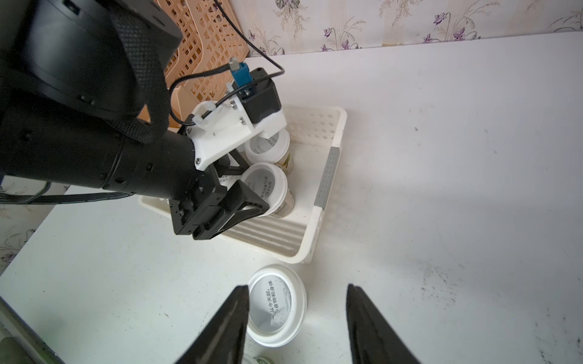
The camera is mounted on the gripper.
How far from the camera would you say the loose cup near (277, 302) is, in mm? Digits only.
221
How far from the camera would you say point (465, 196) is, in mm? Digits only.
275
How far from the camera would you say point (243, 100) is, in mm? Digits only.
176
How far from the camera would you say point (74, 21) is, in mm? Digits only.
93
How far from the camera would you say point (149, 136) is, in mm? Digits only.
148
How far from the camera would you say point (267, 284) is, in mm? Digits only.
227
